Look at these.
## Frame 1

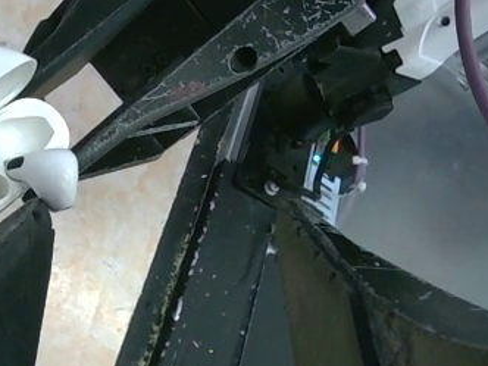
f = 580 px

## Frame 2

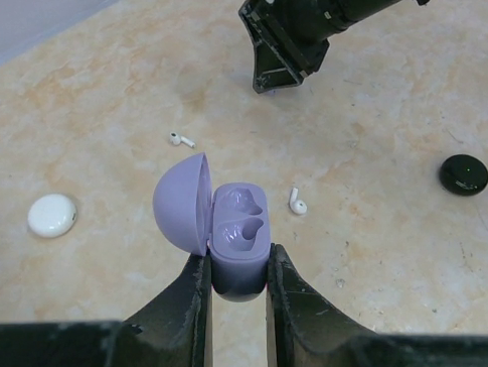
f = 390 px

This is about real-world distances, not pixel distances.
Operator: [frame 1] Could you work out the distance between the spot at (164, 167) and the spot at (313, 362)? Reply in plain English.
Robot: The distance of the spot at (164, 167) from the spot at (313, 362) is about 36.9 cm.
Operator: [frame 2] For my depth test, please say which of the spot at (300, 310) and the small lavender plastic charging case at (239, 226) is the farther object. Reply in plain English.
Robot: Of the spot at (300, 310) and the small lavender plastic charging case at (239, 226), the one sitting further away is the small lavender plastic charging case at (239, 226).
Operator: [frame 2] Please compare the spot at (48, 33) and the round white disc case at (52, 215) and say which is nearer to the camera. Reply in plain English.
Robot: Depth-wise, of the spot at (48, 33) and the round white disc case at (52, 215), the nearer is the round white disc case at (52, 215).
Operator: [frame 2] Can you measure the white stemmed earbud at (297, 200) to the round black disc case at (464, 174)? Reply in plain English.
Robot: distance from the white stemmed earbud at (297, 200) to the round black disc case at (464, 174) is roughly 18.0 cm
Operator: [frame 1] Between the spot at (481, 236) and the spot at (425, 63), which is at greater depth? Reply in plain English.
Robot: Of the pair the spot at (481, 236) and the spot at (425, 63), the one farther out is the spot at (481, 236).
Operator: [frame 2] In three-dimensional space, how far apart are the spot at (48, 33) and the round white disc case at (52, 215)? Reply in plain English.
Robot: The round white disc case at (52, 215) lies at a distance from the spot at (48, 33) of about 32.7 cm.
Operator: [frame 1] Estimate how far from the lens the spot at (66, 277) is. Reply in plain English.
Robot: Relative to the camera, the spot at (66, 277) sits at a depth of 39.1 cm.
